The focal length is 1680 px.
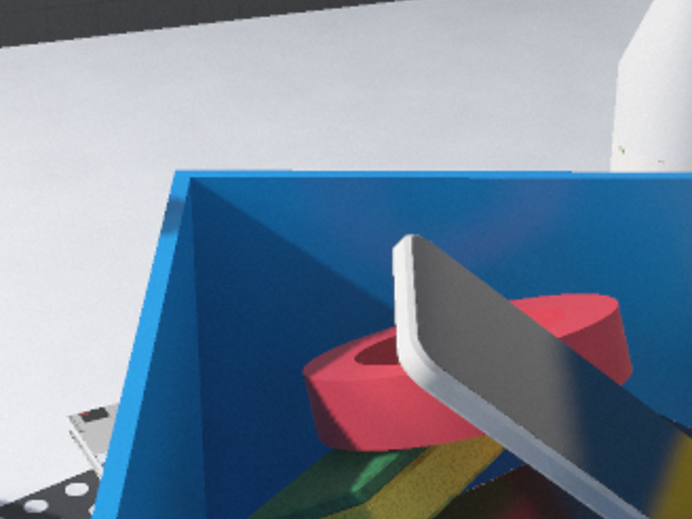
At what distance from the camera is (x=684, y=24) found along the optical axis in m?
0.812

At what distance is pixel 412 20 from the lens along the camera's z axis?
1.503 meters

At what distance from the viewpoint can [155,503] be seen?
0.524 meters

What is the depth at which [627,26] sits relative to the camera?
1.489 metres

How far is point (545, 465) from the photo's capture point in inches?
18.40

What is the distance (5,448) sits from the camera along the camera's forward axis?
87.3cm

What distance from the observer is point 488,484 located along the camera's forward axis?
0.589m

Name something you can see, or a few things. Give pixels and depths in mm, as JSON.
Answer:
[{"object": "sponge", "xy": [359, 507], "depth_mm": 530}, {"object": "phone", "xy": [568, 418], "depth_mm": 490}]
